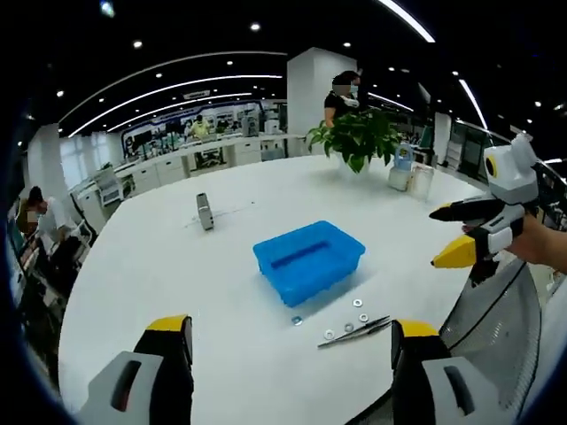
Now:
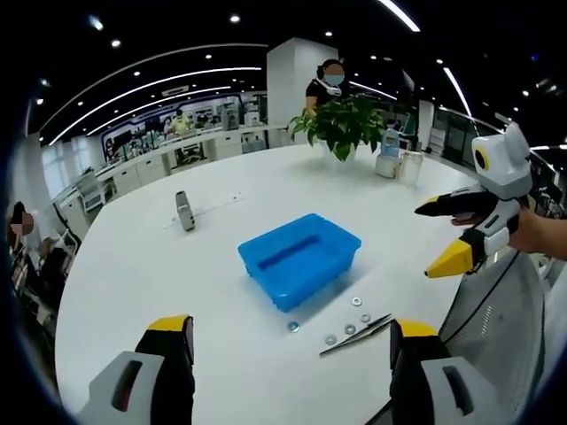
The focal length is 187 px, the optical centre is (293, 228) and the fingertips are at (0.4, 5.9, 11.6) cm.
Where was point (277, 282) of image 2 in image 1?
[286, 280]
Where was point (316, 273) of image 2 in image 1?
[321, 274]
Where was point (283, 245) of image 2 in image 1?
[294, 248]
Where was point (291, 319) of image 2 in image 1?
[296, 314]
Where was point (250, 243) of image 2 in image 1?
[264, 244]
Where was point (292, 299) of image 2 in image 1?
[298, 296]
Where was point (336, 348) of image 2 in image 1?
[333, 343]
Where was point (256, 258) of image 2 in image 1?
[269, 258]
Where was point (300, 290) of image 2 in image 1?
[306, 289]
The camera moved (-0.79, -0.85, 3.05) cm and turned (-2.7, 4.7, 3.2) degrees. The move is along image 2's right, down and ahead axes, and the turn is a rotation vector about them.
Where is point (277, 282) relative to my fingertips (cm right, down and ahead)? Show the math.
Match in image 1: (286, 280)
Lens distortion: small
Without the rotation = (286, 280) rotated by (2.7, -4.7, -3.2) degrees = (273, 272)
Disparity in y = 272 - 282 = -10 px
Pixels from centre = 272 - 228 = 44 px
Depth = (focal length * move down - pixels from centre * move ahead) / disparity = (187 * (-0.85) - 44 * 3.05) / (-10) = (-158.95 - 134.2) / (-10) = -293.15 / (-10) = 29.3 cm
Right of the camera: about -2.5 cm
Down from the camera: about 8.7 cm
From the fingertips = (right, down, depth) - fingertips = (-2.5, 8.7, 29.3) - (0.4, 5.9, 11.6) = (-2.9, 2.8, 17.7) cm
If I closed now, would that point be between the fingertips? no
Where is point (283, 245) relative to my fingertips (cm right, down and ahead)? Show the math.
Match in image 1: (294, 248)
Lens distortion: small
Without the rotation = (294, 248) rotated by (2.7, -4.7, -3.2) degrees = (280, 240)
Disparity in y = 240 - 245 = -5 px, too small to triangulate
Depth: about 34.3 cm
Right of the camera = (x - centre x) * depth / focal length = (283 - 293) * 34.3 / 187 = -1.8 cm
Down from the camera = (y - centre y) * depth / focal length = (245 - 228) * 34.3 / 187 = 3.1 cm
From the fingertips = (right, down, depth) - fingertips = (-1.8, 3.1, 34.3) - (0.4, 5.9, 11.6) = (-2.2, -2.8, 22.7) cm
If I closed now, would that point be between the fingertips? no
